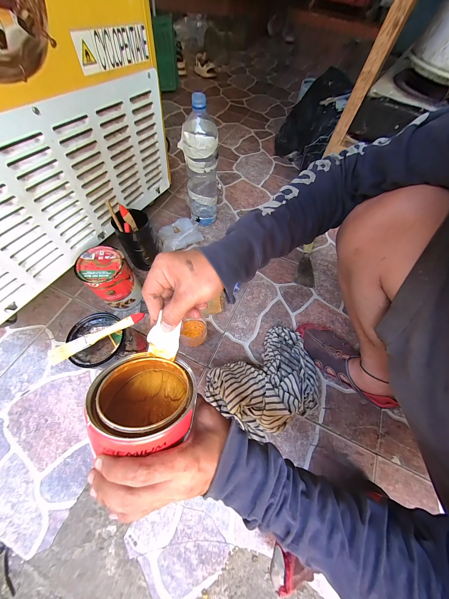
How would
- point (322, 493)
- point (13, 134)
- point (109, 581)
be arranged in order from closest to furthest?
point (322, 493) < point (13, 134) < point (109, 581)

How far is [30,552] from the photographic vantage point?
34.3 centimetres

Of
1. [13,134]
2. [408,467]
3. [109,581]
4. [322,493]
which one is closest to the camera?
[322,493]

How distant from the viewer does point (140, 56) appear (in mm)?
395

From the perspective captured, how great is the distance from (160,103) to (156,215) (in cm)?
28.7

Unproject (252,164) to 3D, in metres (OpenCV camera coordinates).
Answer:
(0.124, -0.597, 0.885)

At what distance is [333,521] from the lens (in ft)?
0.611

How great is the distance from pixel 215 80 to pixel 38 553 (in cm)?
221.3

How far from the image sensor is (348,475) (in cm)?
40.3

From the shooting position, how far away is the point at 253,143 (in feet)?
3.203

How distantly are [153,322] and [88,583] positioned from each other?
482 mm

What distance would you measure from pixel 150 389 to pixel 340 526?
0.774ft

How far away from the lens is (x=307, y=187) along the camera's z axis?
25.2 centimetres

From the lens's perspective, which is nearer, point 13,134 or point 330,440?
point 13,134

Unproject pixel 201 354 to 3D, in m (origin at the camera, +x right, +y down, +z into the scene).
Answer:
(-0.056, 0.135, 0.487)

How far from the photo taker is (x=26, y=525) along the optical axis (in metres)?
0.355

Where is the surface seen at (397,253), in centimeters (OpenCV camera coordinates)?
(19.2, -5.1, 22.2)

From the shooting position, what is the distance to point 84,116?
1.171 ft

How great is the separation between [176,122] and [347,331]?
1.281m

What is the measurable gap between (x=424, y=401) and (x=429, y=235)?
0.672 feet

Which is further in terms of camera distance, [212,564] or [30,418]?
[30,418]

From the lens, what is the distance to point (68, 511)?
363 mm
